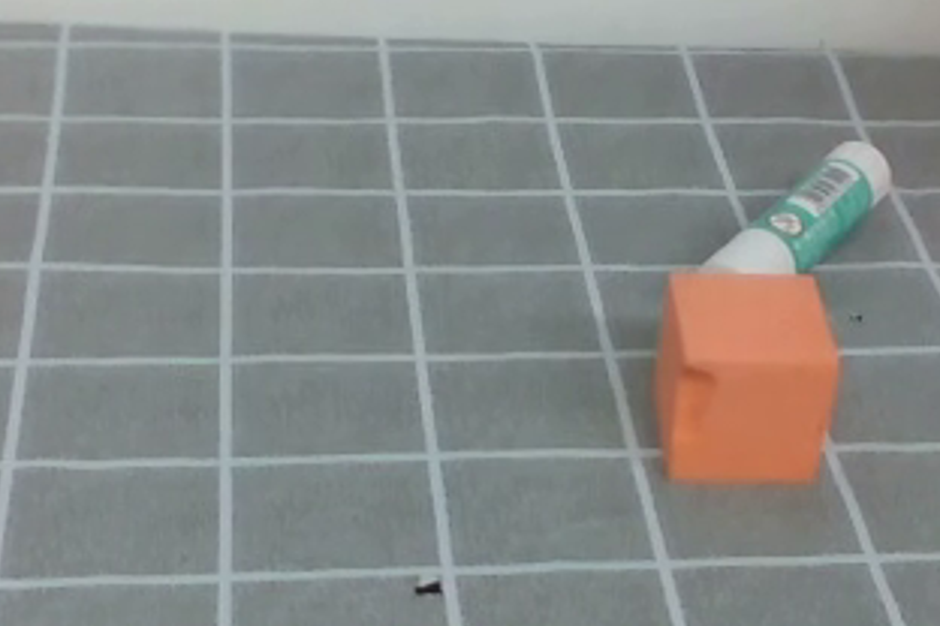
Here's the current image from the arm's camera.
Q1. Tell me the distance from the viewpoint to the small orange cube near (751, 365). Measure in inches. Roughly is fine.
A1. About 17 inches

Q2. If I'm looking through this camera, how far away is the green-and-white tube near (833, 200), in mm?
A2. About 518 millimeters

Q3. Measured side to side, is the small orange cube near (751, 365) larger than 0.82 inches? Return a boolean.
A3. True

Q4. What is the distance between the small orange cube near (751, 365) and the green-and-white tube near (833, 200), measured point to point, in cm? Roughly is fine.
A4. About 12 centimeters

